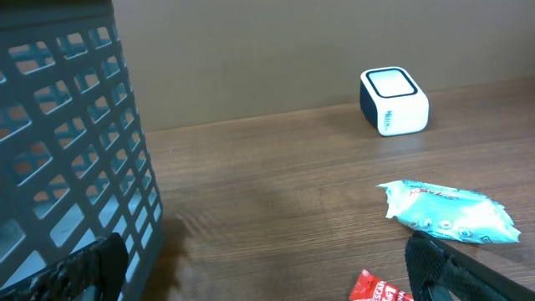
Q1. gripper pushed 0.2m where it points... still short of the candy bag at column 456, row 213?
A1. no

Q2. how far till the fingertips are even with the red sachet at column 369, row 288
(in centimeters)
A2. 9.5cm

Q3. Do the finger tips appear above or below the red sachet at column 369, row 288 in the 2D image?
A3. above

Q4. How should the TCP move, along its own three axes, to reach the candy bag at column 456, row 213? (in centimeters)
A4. 19.2cm to the right / 10.5cm down / 14.8cm forward

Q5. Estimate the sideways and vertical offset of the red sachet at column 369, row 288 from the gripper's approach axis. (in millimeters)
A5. 92mm to the right / 148mm down

